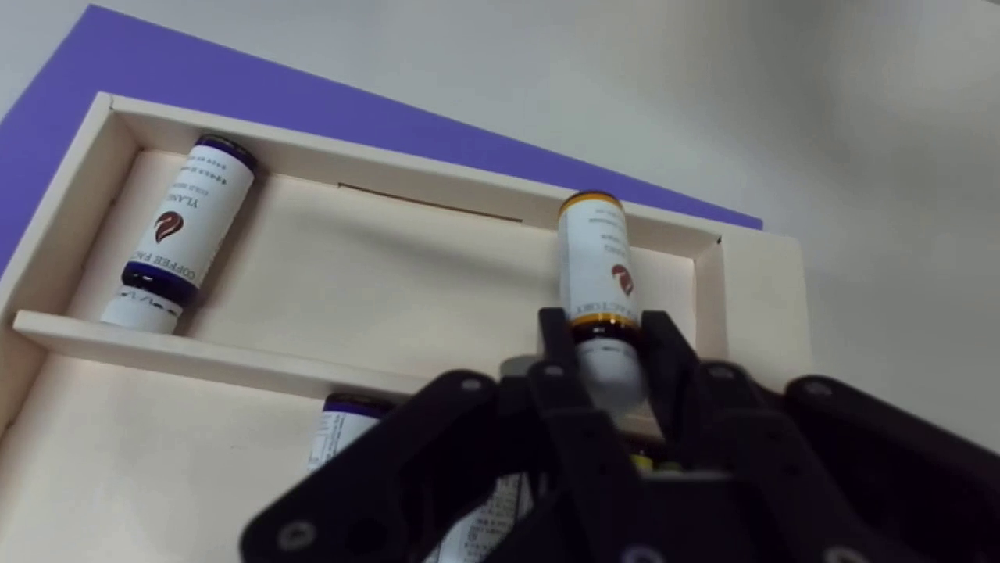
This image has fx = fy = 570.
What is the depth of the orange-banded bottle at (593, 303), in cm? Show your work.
Real size: about 2.2 cm
Edge pixels: (564, 308), (635, 298)
Apparent size = sqrt((635 - 564)^2 + (308 - 298)^2) = 72 px
Distance = focal length * real size / apparent size = 570 * 2.2 / 72 = 17.4 cm
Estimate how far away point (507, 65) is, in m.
0.29
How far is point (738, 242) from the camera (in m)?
0.24
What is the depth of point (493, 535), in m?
0.18
